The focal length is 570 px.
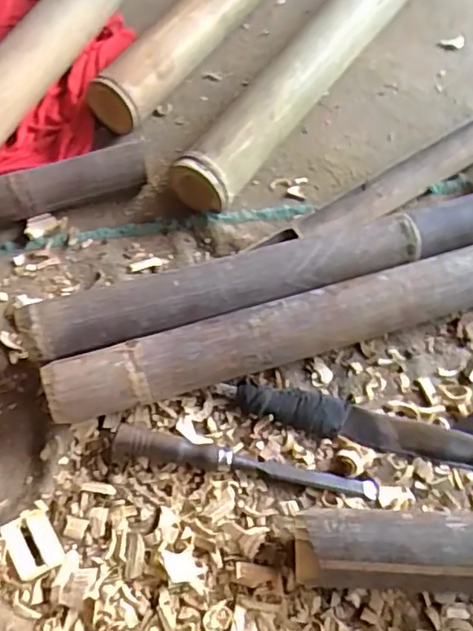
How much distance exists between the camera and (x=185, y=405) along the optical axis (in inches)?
21.84

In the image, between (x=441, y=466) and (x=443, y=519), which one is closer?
(x=443, y=519)

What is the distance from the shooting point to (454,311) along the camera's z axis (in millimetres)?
591

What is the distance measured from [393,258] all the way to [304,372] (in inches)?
5.62

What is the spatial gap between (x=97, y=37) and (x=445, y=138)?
44.5 centimetres

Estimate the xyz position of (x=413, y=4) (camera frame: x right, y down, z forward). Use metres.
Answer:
(0.233, -0.413, 0.813)

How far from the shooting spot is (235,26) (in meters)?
0.756

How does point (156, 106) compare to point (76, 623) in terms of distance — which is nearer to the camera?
point (76, 623)

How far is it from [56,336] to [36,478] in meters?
0.137

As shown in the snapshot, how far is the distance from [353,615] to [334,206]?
40.9 cm

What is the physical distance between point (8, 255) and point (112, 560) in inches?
13.57

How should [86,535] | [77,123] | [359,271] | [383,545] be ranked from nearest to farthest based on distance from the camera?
[383,545], [86,535], [359,271], [77,123]

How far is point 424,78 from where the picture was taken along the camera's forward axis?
0.770m

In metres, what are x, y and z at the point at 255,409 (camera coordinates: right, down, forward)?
(0.017, 0.091, 0.545)

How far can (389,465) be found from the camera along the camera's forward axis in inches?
21.12

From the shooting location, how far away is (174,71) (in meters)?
0.699

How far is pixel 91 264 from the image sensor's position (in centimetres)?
61.5

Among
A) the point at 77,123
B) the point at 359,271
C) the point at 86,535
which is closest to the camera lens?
the point at 86,535

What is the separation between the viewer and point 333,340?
0.551 metres

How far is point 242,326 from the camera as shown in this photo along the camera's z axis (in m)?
0.532

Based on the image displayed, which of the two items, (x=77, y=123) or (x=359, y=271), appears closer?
(x=359, y=271)

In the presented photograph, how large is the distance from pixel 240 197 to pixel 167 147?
0.398ft

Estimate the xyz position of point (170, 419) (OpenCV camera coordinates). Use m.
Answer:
(-0.065, 0.102, 0.547)
